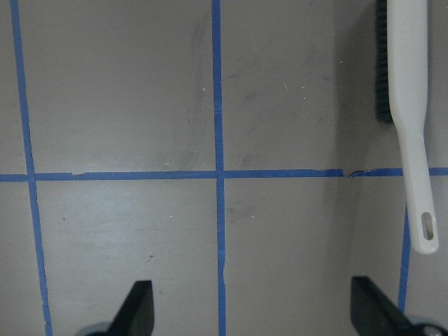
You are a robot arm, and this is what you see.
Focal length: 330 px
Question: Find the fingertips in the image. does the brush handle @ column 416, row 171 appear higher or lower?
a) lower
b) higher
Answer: b

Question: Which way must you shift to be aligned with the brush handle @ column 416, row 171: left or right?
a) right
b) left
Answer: a

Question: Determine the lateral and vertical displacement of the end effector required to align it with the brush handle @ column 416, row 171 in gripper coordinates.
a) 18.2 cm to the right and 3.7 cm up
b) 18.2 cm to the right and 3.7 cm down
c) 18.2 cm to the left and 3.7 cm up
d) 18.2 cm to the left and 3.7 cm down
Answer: a

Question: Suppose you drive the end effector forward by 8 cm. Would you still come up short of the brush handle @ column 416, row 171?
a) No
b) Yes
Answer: b

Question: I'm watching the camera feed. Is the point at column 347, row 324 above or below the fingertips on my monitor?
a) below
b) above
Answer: a

